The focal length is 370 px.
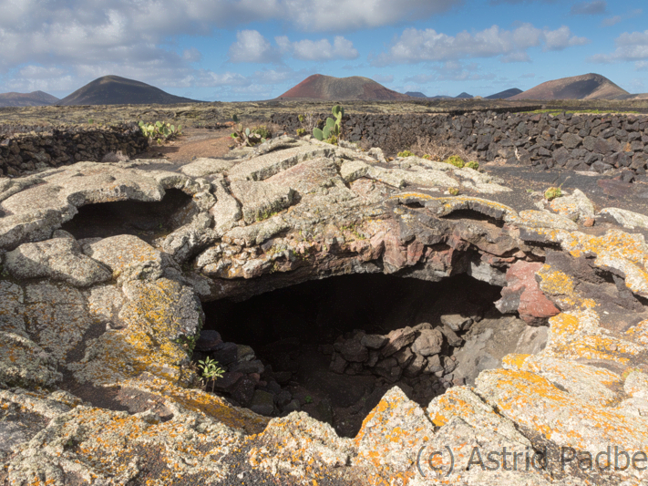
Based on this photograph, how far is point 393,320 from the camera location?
12.4 m

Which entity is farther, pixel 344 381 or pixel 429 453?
pixel 344 381

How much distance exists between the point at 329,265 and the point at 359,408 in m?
3.92

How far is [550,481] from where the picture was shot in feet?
11.0

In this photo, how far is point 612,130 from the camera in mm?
12418

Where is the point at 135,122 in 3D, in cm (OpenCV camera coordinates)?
(-1114, -712, 2184)

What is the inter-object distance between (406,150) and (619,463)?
43.8 ft

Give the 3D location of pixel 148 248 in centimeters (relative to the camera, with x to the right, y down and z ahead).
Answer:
(-376, 12, 790)

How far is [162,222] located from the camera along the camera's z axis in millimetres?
9906

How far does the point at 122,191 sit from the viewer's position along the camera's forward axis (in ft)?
29.3

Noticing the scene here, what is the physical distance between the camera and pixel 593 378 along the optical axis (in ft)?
16.4

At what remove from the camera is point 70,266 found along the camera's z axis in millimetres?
6897

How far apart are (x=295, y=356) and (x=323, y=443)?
27.5 ft

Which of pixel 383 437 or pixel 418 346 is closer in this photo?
pixel 383 437

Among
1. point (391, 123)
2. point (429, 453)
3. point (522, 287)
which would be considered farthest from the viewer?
point (391, 123)

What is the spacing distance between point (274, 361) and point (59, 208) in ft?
23.4

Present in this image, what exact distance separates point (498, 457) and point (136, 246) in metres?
7.47

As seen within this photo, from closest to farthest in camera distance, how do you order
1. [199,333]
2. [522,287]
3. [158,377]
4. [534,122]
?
[158,377], [199,333], [522,287], [534,122]

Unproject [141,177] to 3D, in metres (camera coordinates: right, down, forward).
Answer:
(-4.90, -1.77, 9.93)

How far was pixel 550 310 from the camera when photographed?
794 cm

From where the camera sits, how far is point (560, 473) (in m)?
3.47

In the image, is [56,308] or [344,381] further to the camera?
[344,381]

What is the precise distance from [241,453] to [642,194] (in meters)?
11.9
